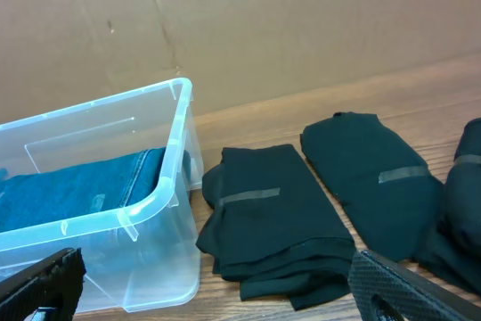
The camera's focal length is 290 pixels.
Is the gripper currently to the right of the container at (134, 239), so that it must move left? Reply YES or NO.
YES
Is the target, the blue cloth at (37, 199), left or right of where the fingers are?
left
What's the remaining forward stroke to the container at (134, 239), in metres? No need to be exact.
0.09
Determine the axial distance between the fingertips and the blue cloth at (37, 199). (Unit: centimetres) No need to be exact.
22
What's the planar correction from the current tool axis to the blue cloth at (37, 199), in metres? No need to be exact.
0.22 left and 0.12 down
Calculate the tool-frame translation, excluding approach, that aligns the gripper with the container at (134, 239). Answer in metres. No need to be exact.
0.06 left and 0.07 down
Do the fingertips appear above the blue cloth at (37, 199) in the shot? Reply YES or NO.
NO
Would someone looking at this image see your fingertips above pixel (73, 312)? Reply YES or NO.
YES
